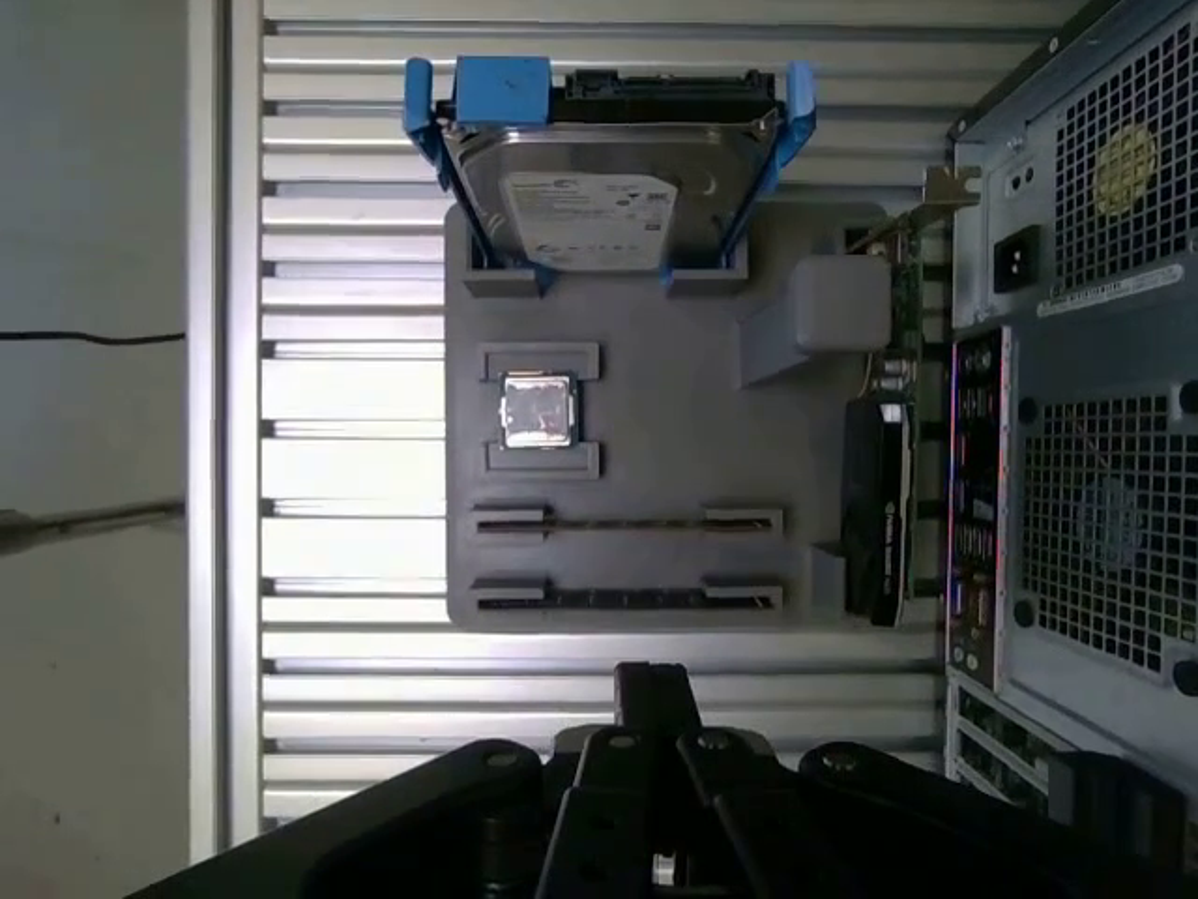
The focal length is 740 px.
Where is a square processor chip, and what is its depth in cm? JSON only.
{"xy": [538, 411], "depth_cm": 34.6}
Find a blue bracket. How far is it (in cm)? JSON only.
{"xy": [502, 88], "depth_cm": 20.5}
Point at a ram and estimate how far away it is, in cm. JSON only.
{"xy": [628, 596], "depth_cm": 35.6}
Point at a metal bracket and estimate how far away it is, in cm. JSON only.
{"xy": [949, 188], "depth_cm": 23.9}
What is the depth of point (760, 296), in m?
0.36
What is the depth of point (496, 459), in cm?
35.0
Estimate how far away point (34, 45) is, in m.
1.15
